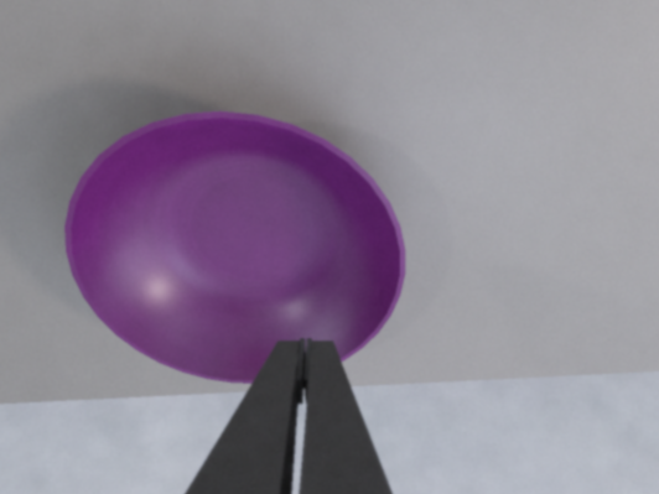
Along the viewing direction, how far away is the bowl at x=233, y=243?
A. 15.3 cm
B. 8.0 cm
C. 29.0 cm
C

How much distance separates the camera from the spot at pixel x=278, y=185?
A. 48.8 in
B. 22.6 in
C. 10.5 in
C

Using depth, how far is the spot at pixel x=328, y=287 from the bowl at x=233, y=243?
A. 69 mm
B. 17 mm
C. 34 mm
A

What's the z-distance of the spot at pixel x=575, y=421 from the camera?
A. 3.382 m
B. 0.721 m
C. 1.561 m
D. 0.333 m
B

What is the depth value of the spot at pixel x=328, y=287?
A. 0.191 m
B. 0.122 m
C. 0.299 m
C

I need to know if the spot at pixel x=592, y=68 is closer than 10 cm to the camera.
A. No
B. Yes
A

